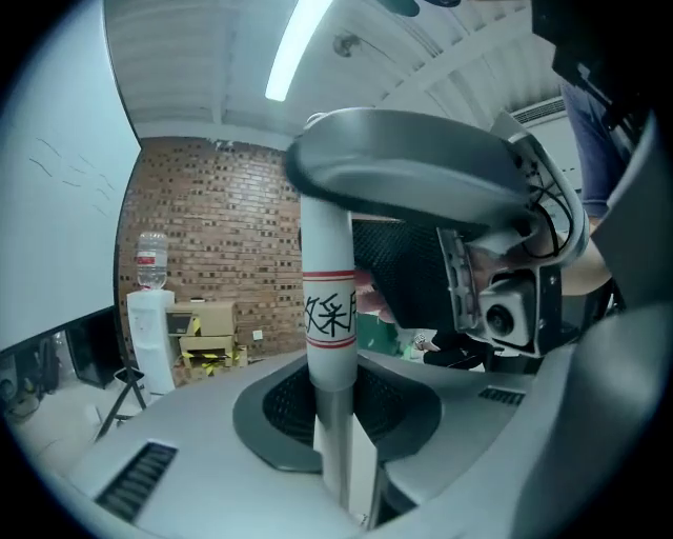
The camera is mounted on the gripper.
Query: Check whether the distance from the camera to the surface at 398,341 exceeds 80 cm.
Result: yes
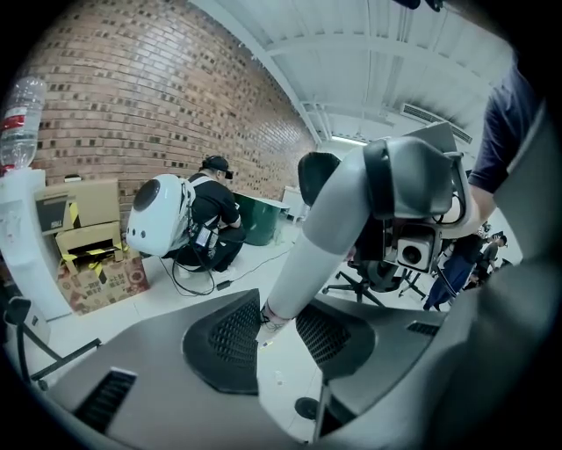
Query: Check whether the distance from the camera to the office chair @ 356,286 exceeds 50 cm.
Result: yes
